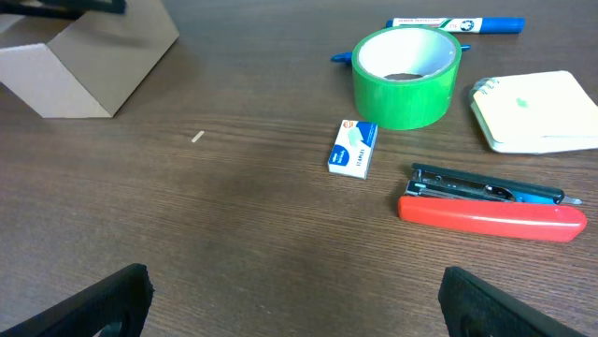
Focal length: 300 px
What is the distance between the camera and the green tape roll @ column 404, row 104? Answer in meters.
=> About 0.252m.
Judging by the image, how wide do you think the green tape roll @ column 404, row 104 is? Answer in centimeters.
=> Approximately 8.3cm.
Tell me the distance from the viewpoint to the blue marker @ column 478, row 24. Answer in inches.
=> 12.8in or so.
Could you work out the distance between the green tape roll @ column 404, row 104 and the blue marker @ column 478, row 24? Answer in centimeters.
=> roughly 16.6cm
